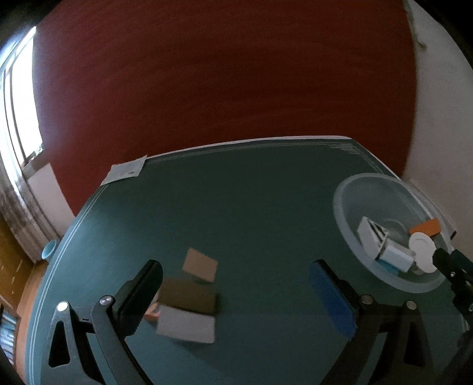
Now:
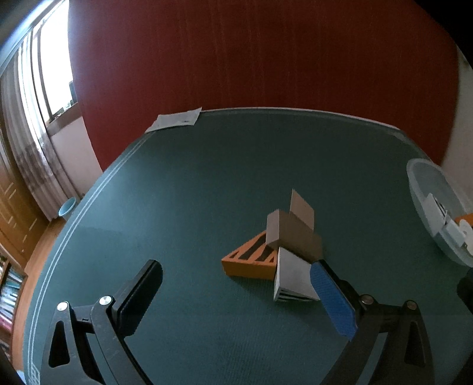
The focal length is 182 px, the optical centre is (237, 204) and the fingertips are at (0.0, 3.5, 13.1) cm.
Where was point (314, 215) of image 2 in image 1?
[218, 265]
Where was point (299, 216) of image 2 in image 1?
[194, 272]
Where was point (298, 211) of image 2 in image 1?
[192, 268]
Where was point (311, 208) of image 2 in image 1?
[213, 260]
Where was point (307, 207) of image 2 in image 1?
[206, 261]
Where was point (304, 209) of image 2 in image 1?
[202, 264]
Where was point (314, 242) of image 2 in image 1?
[203, 295]
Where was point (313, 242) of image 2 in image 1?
[202, 295]
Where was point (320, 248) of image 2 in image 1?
[212, 299]
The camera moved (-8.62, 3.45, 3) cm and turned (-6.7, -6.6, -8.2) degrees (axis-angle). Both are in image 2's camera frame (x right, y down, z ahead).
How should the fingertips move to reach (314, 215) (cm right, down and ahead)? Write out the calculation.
Match in image 1: (218, 265)
Lens distortion: too large to triangulate
Estimated depth ≈ 17.8 cm
Right of the camera ≈ 8.0 cm
Down from the camera ≈ 1.1 cm
Offset = (right, down, depth) - fingertips = (8.0, 1.1, 17.8) - (0.0, 3.5, 13.1) = (8.0, -2.4, 4.7) cm
If I closed now, would that point be between the fingertips? no
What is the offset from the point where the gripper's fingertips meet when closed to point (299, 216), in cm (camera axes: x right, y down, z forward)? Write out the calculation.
Match in image 1: (194, 272)
Lens distortion: small
Corrected for the turn = (194, 272) rotated by (6.7, 6.6, 8.2) degrees = (209, 243)
Shift in x = 209 - 299 = -90 px
Pixels from centre = 209 - 237 = -28 px
Depth = (focal length * move right - pixels from centre * move ahead) / shift = (182 * (-8.62) - (-28) * 3) / (-90) = (-1568.84 - (-84)) / (-90) = -1484.84 / (-90) = 16.5 cm
Right of the camera ≈ 5.9 cm
Down from the camera ≈ 1.1 cm
Offset = (right, down, depth) - fingertips = (5.9, 1.1, 16.5) - (0.0, 3.5, 13.1) = (5.9, -2.4, 3.4) cm
If I closed now, would that point be between the fingertips? no
